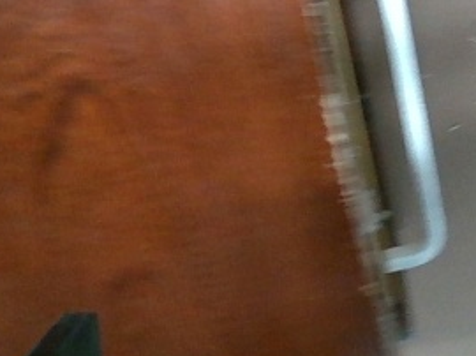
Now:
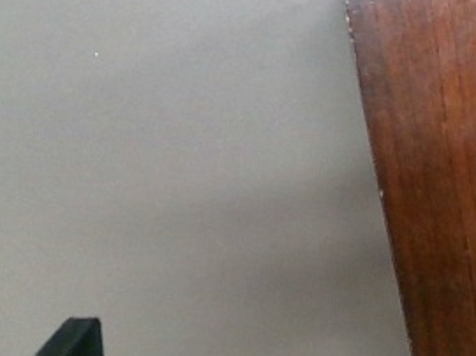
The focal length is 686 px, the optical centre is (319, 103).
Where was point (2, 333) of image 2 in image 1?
out of view
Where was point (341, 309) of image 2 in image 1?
out of view
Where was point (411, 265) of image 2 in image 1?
out of view
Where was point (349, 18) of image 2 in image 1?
out of view
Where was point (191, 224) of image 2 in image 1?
out of view
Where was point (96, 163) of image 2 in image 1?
out of view
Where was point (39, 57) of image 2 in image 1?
out of view
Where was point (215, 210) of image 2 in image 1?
out of view
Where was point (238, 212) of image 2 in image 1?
out of view
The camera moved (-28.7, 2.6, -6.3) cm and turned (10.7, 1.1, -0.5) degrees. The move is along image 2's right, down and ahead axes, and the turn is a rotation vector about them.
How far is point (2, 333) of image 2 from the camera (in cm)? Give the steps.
Same point in image 1: out of view, so can't triangulate
Depth ≈ 57.4 cm
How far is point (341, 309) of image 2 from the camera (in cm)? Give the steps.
Same point in image 1: out of view, so can't triangulate
Depth ≈ 56.5 cm
